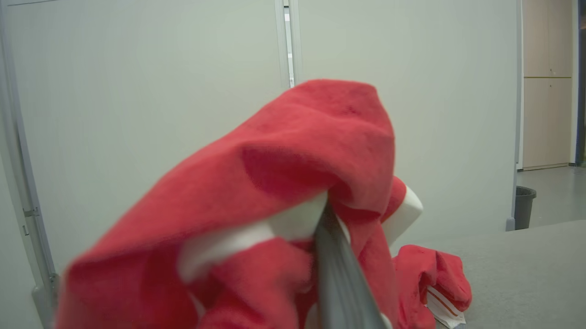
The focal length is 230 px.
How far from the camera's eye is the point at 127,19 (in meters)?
0.760

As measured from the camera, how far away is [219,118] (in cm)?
84.6

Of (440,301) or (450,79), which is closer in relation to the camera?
(440,301)

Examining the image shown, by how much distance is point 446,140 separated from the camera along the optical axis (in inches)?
36.88

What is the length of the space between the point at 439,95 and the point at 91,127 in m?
1.353

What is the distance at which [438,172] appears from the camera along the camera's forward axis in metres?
0.943

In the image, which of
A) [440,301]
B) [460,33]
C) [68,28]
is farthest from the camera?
[460,33]

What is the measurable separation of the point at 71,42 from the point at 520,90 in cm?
174.6

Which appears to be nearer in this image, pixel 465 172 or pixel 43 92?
pixel 43 92

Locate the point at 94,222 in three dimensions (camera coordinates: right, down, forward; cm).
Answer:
(-74.6, 22.2, 82.3)

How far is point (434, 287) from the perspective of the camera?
347 mm

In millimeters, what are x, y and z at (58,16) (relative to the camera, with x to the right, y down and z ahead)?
(-811, -514, 722)

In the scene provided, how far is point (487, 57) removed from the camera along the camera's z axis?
3.049 ft

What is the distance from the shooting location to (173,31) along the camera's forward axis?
2.582 ft

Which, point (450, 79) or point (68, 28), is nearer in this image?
point (68, 28)

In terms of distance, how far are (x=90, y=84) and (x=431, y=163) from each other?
1.340 metres

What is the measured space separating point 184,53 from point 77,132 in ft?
1.564

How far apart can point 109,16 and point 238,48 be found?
1.502 feet

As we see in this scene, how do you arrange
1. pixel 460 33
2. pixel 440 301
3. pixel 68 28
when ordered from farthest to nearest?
pixel 460 33 > pixel 68 28 > pixel 440 301

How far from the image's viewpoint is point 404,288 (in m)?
0.316

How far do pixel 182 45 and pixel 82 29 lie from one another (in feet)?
1.130

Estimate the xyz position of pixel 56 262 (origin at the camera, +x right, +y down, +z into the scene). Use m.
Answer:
(-0.910, 0.383, 0.819)

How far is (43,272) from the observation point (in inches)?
29.89
